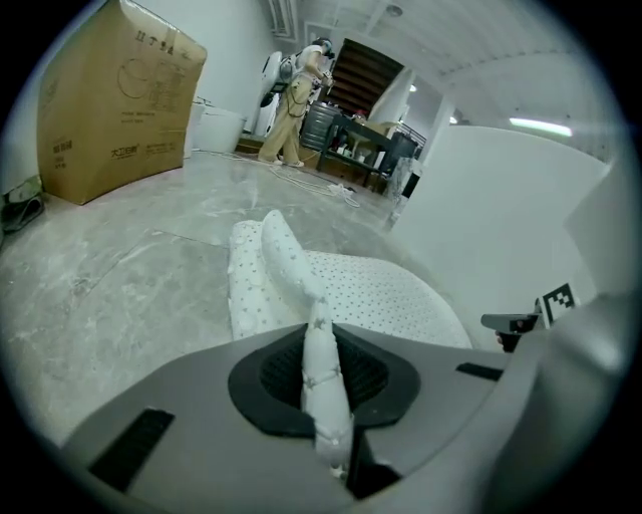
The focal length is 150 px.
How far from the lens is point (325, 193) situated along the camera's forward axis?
90.5 cm

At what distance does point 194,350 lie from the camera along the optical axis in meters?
0.112

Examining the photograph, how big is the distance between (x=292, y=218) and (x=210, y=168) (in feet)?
2.255

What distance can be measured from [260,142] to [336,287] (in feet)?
8.461

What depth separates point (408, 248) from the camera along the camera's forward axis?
0.590m

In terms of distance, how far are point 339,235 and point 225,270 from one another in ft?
1.087

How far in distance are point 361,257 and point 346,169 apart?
8.403 feet

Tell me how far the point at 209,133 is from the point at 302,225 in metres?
1.764

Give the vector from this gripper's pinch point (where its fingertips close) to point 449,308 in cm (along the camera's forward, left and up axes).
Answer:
(16.9, -29.9, -7.8)

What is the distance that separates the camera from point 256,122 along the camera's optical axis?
8.942ft

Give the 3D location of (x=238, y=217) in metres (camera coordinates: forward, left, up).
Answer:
(0.350, 0.203, 0.089)

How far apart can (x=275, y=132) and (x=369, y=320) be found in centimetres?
175.0

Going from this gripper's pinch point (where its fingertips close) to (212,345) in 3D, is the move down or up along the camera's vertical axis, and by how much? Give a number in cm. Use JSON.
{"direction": "down", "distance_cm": 4.4}

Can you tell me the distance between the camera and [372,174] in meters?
2.518

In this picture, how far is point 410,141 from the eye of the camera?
234.6cm

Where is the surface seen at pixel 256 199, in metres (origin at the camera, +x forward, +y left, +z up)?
(0.484, 0.215, 0.184)

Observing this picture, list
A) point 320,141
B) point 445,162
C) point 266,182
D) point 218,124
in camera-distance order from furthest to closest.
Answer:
point 320,141 > point 218,124 > point 266,182 > point 445,162

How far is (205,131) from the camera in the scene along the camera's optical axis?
3.624 feet

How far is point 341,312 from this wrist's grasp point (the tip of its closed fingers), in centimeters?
8.9

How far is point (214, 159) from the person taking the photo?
93.0 centimetres

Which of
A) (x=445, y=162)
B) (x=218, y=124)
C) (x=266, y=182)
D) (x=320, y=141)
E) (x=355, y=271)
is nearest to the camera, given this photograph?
(x=355, y=271)

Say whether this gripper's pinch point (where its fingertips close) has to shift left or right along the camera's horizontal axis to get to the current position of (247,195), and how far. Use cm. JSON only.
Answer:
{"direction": "left", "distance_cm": 26.2}

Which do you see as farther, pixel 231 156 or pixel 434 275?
pixel 231 156

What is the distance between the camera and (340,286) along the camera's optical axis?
9.14 inches

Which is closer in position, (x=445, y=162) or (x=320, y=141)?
(x=445, y=162)

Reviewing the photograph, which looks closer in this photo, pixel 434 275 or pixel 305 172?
pixel 434 275

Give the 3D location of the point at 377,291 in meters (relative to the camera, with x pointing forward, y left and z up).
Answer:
(0.247, -0.101, -0.067)
